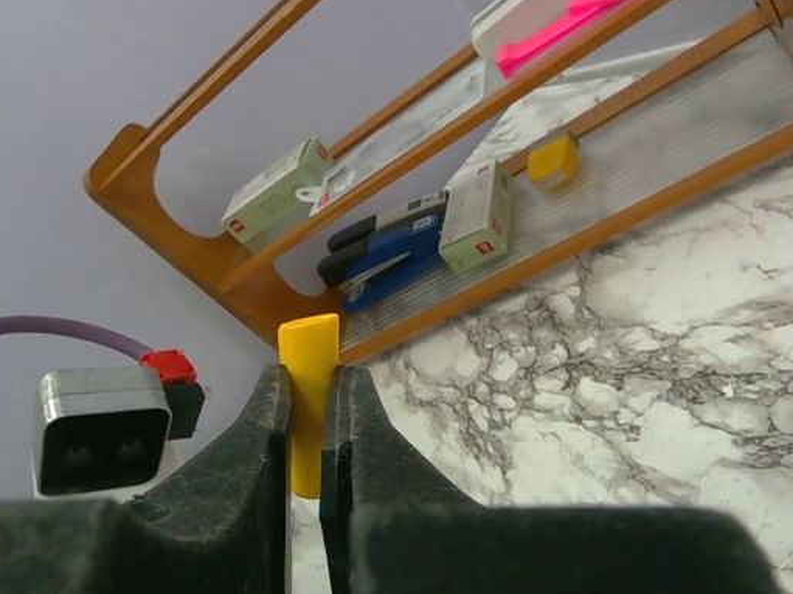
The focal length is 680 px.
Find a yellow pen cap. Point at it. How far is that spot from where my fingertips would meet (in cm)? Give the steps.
Where the fingertips would meet: at (319, 381), depth ≈ 14.9 cm
Yellow pen cap: at (309, 354), depth ≈ 13.7 cm
Forward = object depth - fingertip depth = 13.7 - 14.9 = -1.2 cm
Right of the fingertips ≈ -0.2 cm
Down from the fingertips ≈ -0.7 cm
Total distance = √(forward² + right² + down²) = √((-1.2)² + (-0.2)² + (-0.7)²) = 1.4 cm
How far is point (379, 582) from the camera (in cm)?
3.3
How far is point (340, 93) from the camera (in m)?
0.785
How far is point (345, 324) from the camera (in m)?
0.736
